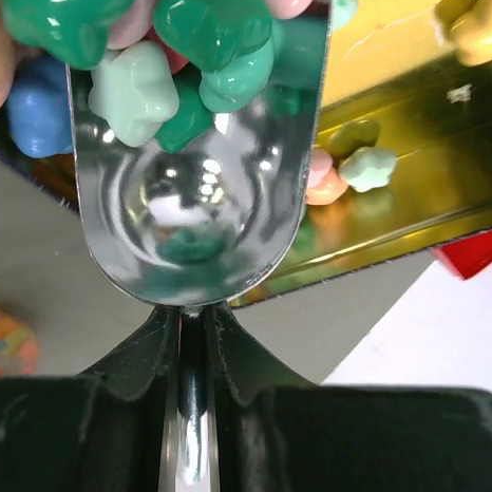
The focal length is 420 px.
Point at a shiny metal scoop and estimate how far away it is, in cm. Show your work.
Position in the image: (188, 227)
Endpoints: (78, 187), (303, 189)
Span in pixels = √((303 - 78)² + (189 - 187)²) = 225 px
True span ≈ 6.0 cm
Depth = focal length × true span / span in pixels = 420 × 6.0 / 225 = 11.2 cm
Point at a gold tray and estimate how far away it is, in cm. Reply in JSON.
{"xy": [462, 127], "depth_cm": 18.9}
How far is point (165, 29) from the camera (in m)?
0.091
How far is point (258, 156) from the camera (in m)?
0.113
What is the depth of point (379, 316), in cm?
59.6
